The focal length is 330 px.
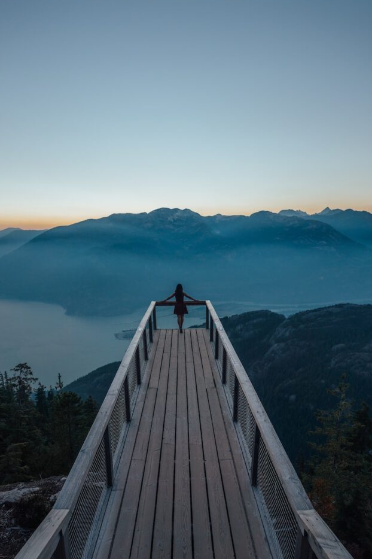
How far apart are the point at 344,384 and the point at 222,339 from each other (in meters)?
21.2

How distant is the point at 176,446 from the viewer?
4.39 meters

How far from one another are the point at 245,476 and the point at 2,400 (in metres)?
36.0

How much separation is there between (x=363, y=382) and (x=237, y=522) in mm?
87937

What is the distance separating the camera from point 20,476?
1781 cm

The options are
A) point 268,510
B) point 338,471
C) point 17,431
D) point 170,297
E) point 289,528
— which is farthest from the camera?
point 17,431

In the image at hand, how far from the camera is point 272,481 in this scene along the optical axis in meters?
3.07

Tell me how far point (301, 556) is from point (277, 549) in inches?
37.9

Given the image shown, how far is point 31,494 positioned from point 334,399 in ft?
257

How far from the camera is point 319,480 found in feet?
70.7

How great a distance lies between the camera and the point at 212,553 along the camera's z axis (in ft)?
9.13

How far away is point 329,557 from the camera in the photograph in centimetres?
164

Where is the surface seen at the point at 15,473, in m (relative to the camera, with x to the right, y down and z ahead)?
(-9.28, 10.67, 17.64)

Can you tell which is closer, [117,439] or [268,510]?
[268,510]

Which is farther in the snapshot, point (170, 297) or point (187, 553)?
point (170, 297)

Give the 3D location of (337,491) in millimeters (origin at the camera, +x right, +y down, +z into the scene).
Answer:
(5912, 8409, 12667)

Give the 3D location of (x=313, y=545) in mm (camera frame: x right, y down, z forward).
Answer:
(716, 1514, 1821)

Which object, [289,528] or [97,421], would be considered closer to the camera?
[289,528]

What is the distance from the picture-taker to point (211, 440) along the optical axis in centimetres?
452

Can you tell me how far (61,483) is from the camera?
5.91m

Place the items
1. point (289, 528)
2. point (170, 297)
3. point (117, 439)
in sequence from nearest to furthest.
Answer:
point (289, 528) → point (117, 439) → point (170, 297)

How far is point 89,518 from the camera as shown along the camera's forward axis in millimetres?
2889

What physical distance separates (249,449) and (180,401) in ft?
5.93
